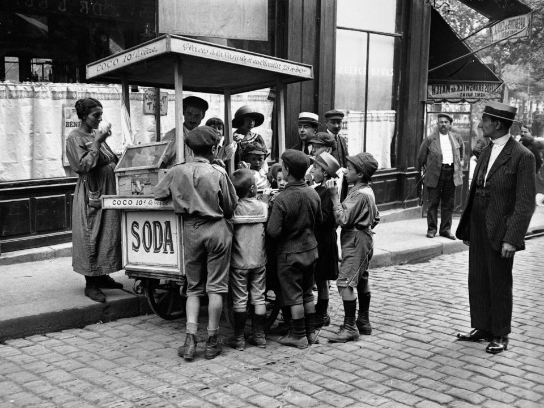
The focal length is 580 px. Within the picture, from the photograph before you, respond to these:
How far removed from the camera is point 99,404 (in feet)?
11.7

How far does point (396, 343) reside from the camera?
479 centimetres

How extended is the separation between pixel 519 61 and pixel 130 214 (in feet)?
42.8

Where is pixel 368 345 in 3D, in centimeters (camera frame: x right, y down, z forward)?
(79, 115, 473)

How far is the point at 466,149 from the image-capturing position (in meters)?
11.5

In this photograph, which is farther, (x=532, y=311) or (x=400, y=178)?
(x=400, y=178)

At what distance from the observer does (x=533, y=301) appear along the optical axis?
6160 millimetres

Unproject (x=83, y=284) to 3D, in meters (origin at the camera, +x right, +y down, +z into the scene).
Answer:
(-1.92, 0.82, 5.93)

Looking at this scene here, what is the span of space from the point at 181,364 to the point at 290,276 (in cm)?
108

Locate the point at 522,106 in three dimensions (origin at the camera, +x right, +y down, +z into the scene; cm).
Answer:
(707, -274, 1638)

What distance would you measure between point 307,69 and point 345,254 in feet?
6.63

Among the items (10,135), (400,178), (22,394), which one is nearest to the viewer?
(22,394)

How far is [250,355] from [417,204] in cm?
779

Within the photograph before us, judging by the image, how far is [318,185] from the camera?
4.98 m

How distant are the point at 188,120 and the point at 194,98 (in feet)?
0.71

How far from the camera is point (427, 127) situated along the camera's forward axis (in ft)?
38.4

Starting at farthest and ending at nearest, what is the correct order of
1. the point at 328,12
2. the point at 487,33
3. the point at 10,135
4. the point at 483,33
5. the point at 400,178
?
the point at 483,33 > the point at 487,33 > the point at 400,178 > the point at 328,12 > the point at 10,135

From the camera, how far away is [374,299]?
20.3ft

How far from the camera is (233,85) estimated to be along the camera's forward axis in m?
6.47

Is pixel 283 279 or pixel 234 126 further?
pixel 234 126

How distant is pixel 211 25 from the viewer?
7906 mm

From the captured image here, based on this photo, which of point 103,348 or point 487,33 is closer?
point 103,348

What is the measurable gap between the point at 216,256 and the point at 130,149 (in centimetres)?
143
